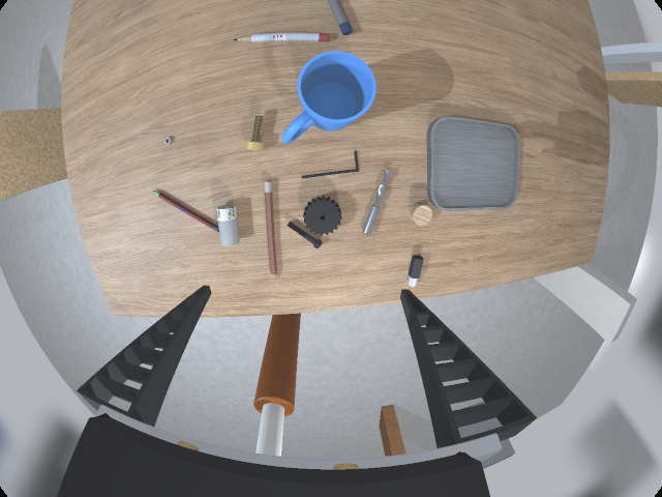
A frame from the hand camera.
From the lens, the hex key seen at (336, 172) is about 30.7 centimeters away.
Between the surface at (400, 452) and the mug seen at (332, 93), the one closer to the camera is the mug seen at (332, 93).
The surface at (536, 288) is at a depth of 160.1 centimeters.
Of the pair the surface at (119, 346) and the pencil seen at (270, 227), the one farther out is the surface at (119, 346).
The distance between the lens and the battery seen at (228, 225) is 30.3 centimeters.
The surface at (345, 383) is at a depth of 182.8 centimeters.
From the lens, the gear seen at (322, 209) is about 30.8 centimeters away.
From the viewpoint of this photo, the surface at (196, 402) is 193.0 centimeters away.
